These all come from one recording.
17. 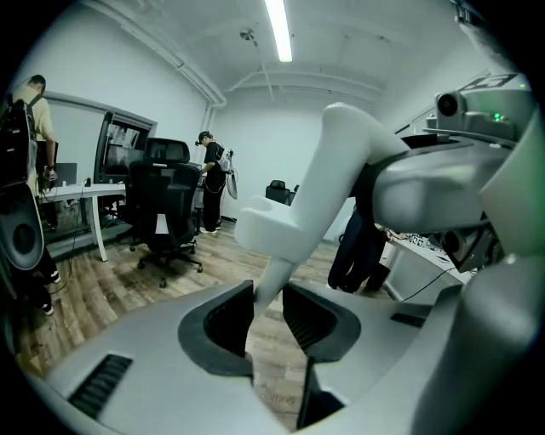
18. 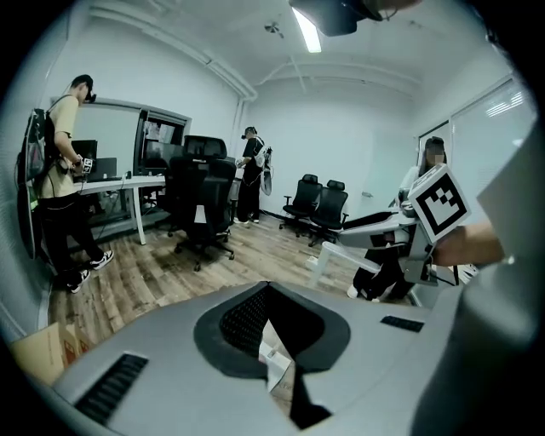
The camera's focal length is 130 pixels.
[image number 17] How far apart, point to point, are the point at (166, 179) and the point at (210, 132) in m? 2.87
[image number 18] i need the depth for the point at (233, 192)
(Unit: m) 3.24
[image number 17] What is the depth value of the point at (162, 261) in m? 1.11
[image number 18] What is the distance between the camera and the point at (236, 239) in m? 1.79
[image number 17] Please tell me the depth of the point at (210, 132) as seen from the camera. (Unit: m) 2.71
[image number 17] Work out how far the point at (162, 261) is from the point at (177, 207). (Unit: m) 0.79
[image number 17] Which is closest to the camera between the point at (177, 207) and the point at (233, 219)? point at (177, 207)
